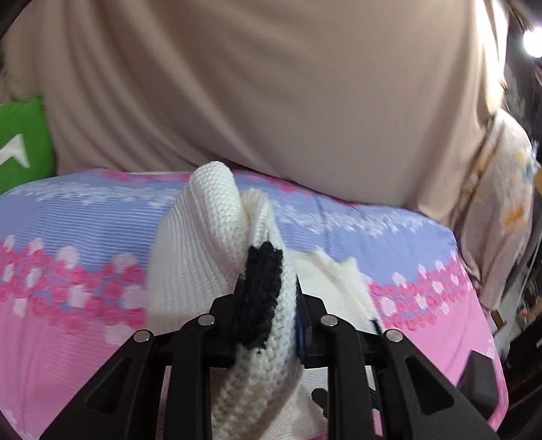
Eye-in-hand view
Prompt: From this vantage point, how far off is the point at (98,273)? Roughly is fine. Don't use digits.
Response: nine inches

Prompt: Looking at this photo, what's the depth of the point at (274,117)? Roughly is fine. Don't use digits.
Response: fifteen inches

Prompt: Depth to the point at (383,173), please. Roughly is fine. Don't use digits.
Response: eighteen inches

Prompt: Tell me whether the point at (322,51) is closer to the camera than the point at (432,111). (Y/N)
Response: Y

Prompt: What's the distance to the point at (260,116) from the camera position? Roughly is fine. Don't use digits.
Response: fifteen inches

